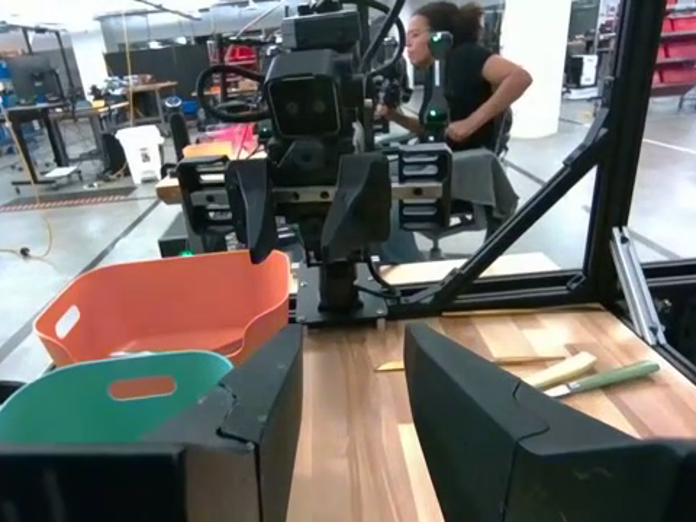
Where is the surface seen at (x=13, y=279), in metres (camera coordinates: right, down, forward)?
(-2.279, 0.123, 3.023)

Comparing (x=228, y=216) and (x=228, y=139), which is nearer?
(x=228, y=216)

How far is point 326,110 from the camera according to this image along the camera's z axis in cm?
30.8

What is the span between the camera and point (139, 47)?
4.725 metres

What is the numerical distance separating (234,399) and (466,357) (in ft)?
0.140

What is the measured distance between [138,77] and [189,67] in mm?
539

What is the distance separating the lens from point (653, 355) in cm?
56.5

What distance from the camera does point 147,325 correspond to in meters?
0.642

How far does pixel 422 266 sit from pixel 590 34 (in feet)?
18.431

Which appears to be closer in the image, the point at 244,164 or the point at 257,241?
the point at 257,241

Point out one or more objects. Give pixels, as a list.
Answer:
- person [464, 73]

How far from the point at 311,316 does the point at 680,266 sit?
552mm

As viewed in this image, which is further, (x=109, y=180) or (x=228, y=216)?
(x=109, y=180)

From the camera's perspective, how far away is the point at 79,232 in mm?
3783

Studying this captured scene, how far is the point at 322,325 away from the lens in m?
0.650

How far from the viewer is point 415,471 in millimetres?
427

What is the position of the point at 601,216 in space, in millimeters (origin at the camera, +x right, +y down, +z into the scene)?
(329, -58, 635)

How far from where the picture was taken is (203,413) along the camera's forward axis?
0.062m
